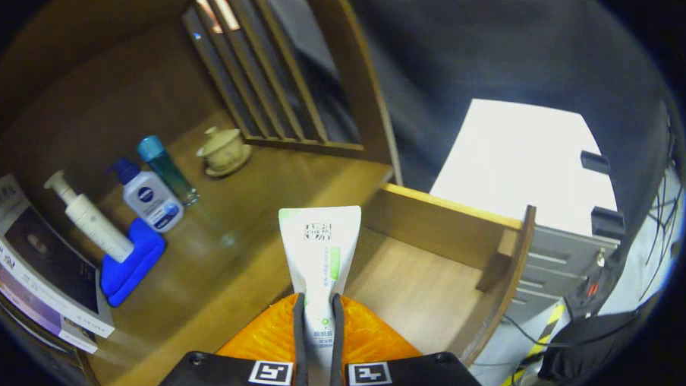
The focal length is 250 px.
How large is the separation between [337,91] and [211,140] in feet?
2.10

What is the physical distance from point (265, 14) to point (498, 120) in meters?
0.60

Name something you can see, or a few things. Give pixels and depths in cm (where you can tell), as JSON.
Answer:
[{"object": "white tube", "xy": [319, 256], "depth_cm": 14.0}, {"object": "pulled-out drawer", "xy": [441, 248], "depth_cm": 27.1}, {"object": "white pump bottle", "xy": [88, 218]}, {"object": "countertop", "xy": [228, 248], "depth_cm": 23.5}, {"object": "slatted side panel", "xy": [266, 58]}, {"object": "blue cloth", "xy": [131, 264], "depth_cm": 21.7}]

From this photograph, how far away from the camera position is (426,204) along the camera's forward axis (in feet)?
0.77

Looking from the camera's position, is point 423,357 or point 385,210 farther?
point 385,210

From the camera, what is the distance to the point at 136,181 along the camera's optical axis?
0.24 meters

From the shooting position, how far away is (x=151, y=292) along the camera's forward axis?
204 millimetres

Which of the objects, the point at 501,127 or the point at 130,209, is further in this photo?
the point at 501,127

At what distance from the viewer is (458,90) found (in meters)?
0.70

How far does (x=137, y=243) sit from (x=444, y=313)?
394 mm

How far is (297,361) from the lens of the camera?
6.8 centimetres

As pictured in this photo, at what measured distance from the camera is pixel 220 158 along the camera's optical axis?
0.35 metres

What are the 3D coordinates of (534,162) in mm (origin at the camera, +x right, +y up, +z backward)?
(386, 70, -385)

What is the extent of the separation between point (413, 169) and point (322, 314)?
104.1 centimetres

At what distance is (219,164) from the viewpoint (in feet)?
1.15

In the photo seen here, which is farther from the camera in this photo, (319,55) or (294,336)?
(319,55)

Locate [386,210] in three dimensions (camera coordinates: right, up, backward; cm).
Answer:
(5.1, -2.4, -28.7)

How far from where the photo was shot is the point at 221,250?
23.6cm
